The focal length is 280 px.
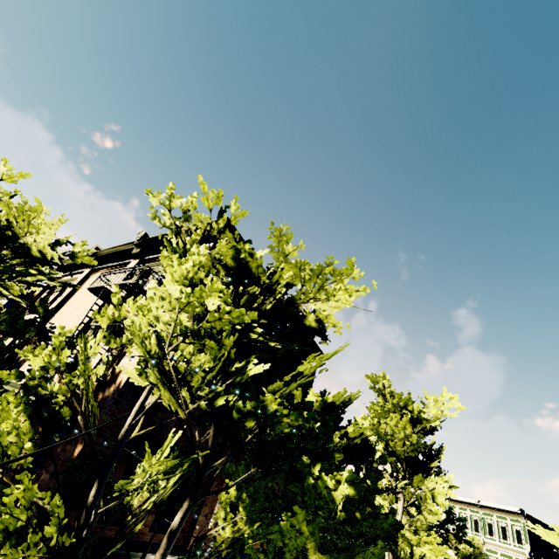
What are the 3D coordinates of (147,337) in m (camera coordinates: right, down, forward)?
(-2.44, 1.07, 5.16)

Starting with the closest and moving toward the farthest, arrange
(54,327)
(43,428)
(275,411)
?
(275,411)
(43,428)
(54,327)

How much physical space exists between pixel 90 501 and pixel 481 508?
176 ft

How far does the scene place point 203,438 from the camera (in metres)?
5.90

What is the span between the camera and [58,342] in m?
5.18

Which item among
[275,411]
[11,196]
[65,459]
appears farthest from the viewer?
[11,196]

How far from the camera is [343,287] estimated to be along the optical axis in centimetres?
545

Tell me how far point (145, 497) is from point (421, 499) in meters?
20.9

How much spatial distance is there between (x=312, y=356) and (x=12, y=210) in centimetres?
852

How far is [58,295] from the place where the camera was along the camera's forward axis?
56.0 ft

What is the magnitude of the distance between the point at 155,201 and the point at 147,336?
317 cm

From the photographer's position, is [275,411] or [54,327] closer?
[275,411]

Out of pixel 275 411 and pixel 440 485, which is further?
pixel 440 485

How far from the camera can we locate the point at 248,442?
4.30m

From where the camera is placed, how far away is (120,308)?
18.9ft

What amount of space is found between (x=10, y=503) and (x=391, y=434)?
872 inches

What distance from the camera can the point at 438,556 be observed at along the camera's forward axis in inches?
640

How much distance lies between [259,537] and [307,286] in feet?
17.5

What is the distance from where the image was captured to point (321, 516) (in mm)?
7777

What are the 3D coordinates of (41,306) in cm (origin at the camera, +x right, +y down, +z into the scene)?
(-830, 93, 974)

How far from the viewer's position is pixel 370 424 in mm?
20500

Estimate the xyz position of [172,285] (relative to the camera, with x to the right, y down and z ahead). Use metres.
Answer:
(-1.48, 0.08, 3.88)

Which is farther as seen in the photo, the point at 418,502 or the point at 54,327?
the point at 418,502
